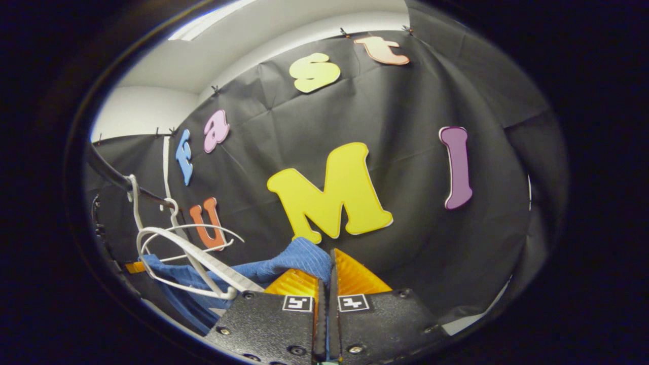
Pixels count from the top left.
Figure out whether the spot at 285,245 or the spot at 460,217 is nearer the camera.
spot at 460,217
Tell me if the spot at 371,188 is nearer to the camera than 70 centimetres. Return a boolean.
true
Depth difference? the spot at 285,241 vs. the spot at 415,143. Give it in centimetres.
11.2
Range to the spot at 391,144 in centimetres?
43.1
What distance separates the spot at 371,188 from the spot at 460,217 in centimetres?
32.3
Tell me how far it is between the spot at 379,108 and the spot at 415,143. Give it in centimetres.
16.7
